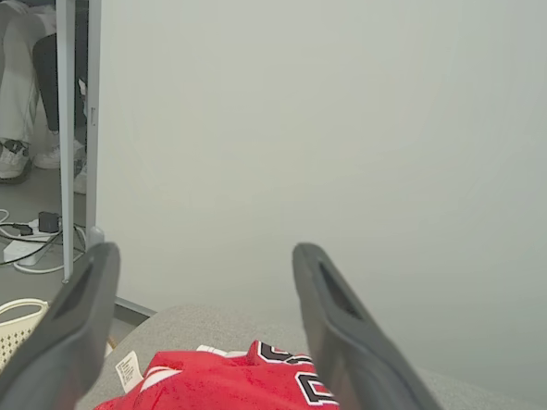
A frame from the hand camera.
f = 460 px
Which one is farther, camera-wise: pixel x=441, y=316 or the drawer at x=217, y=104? No drawer in this image
